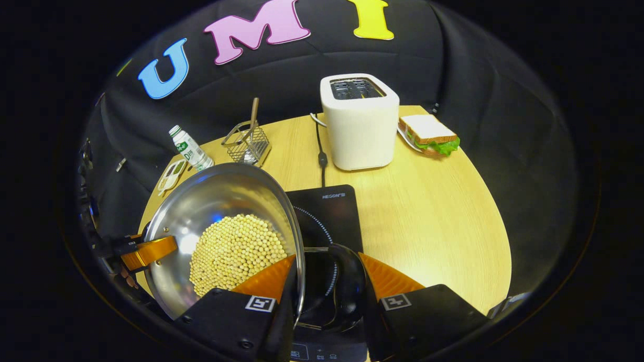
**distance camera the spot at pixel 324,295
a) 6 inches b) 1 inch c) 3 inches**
a) 6 inches

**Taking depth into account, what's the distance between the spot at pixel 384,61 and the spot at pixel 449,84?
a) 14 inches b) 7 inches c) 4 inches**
a) 14 inches

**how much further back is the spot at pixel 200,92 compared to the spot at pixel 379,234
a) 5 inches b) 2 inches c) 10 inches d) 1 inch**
c) 10 inches

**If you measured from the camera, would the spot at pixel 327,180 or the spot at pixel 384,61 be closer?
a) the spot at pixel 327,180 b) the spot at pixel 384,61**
a) the spot at pixel 327,180

